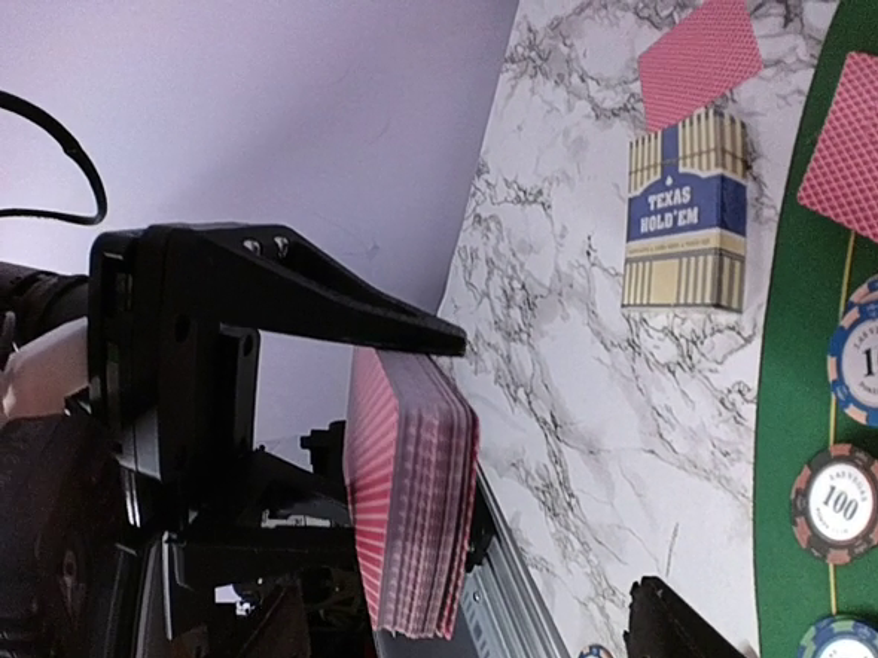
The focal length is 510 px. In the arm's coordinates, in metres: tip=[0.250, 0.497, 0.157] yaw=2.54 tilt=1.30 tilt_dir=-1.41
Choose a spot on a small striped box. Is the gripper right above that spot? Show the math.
Small striped box: at (686, 246)
Going straight down, the gripper lands at: (469, 613)
Offset right in the image ≈ -0.036 m (measured in the arm's xy plane; from this camera angle, the point appears right of the landing spot)
Offset up in the image ≈ 0.128 m
Image right, in the arm's axes = (cos(yaw), sin(yaw)) = (cos(2.54), sin(2.54)) = (-0.824, 0.566)
Image up, in the arm's axes = (-sin(yaw), cos(yaw)) = (-0.566, -0.824)
Move = offset right · image right + offset up · image up = -0.036 · (-0.824, 0.566) + 0.128 · (-0.566, -0.824) = (-0.043, -0.126) m
New position = tip + move = (0.250, 0.497) + (-0.043, -0.126) = (0.207, 0.371) m
Length of the move = √((-0.043)² + (-0.126)²) = 0.133 m
Lined up (within 0.02 m)? 0.133 ≥ 0.02, so no
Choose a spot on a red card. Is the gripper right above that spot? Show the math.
Red card: at (709, 52)
Going straight down, the gripper lands at: (469, 613)
Offset right in the image ≈ 0.001 m
Offset up in the image ≈ 0.231 m
Image right, in the arm's axes = (cos(yaw), sin(yaw)) = (cos(2.54), sin(2.54)) = (-0.824, 0.566)
Image up, in the arm's axes = (-sin(yaw), cos(yaw)) = (-0.566, -0.824)
Move = offset right · image right + offset up · image up = 0.001 · (-0.824, 0.566) + 0.231 · (-0.566, -0.824) = (-0.132, -0.190) m
New position = tip + move = (0.250, 0.497) + (-0.132, -0.190) = (0.118, 0.307) m
Length of the move = √((-0.132)² + (-0.190)²) = 0.231 m
Lined up (within 0.02 m)? 0.231 ≥ 0.02, so no
